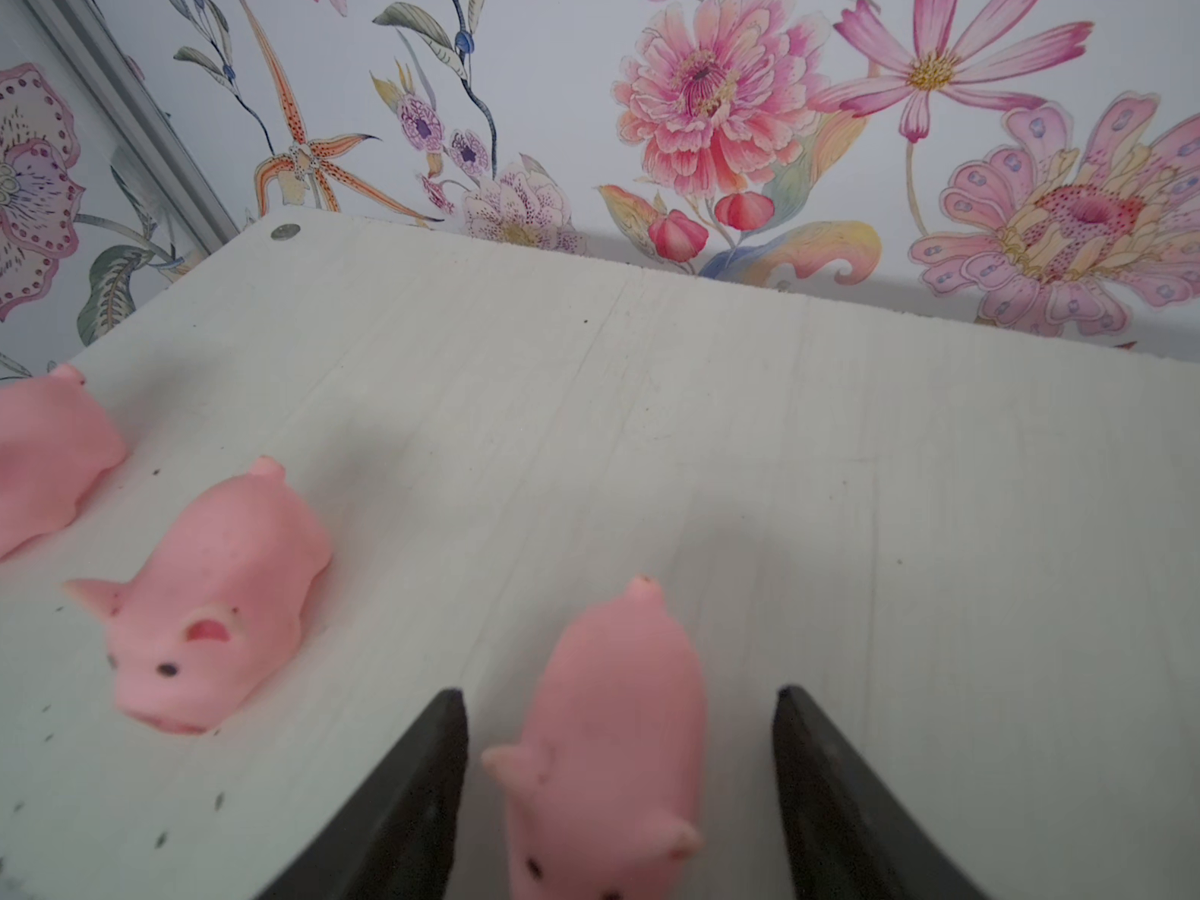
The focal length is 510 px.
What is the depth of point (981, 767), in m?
0.094
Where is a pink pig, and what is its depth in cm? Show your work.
Pixel: (597, 776)
Edge pixels: (519, 740), (703, 740)
Size in the image = 703 - 519 = 184 px
Actual size ~ 2.9 cm
Distance from the camera = focal length * actual size / size in the image = 510 * 2.9 / 184 = 8.0 cm
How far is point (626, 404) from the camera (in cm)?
15.2
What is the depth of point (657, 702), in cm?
7.9
